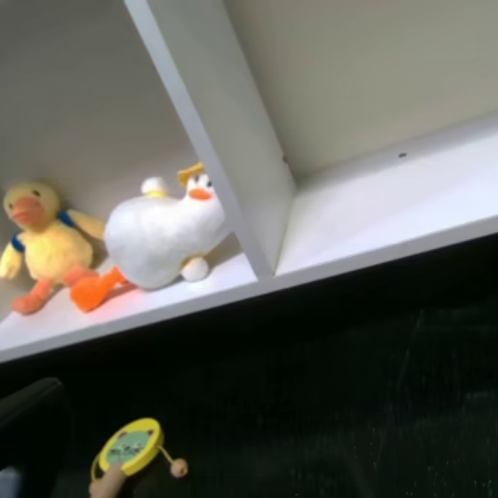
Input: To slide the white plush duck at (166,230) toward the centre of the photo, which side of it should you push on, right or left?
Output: left
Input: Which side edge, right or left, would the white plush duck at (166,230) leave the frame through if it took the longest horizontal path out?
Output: right
